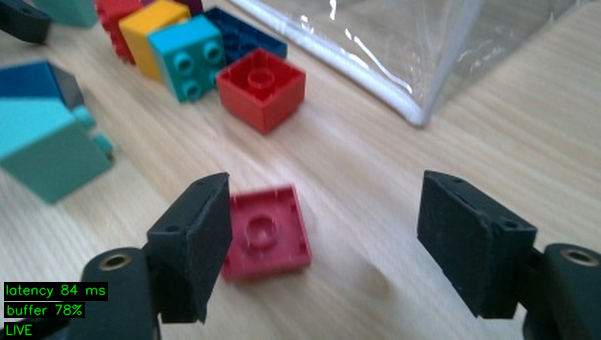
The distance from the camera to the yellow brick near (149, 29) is 15.4 cm.
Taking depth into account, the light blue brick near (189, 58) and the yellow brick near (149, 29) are 2.8 cm apart.
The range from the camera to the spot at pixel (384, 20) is 22.5 cm.
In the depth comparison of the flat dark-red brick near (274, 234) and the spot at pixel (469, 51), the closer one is the flat dark-red brick near (274, 234).
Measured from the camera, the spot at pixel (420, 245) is 12.6 cm away.
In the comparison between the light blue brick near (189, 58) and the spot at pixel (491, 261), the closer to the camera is the spot at pixel (491, 261).
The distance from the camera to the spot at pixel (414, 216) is 13.4 cm.
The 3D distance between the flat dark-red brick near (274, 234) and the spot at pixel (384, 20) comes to 18.8 cm.
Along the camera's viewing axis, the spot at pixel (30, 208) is 12.9 cm out.
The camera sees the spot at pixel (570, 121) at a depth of 17.2 cm.
